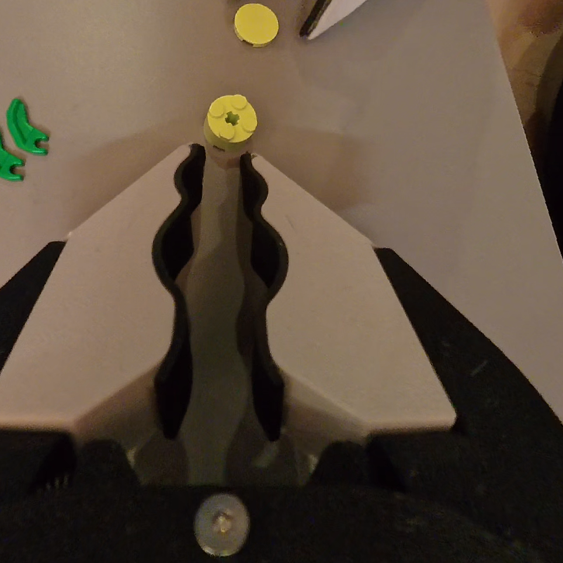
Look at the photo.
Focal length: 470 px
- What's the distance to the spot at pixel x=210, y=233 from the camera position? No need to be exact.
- 0.15 metres.
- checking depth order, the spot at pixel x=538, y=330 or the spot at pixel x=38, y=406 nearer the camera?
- The spot at pixel x=38, y=406.
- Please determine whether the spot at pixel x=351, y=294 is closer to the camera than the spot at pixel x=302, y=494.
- No.
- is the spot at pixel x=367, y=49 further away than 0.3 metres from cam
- No.
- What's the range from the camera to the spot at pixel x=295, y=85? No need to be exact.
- 0.16 metres.
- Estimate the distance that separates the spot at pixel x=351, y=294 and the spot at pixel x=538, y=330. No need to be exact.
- 0.12 metres.
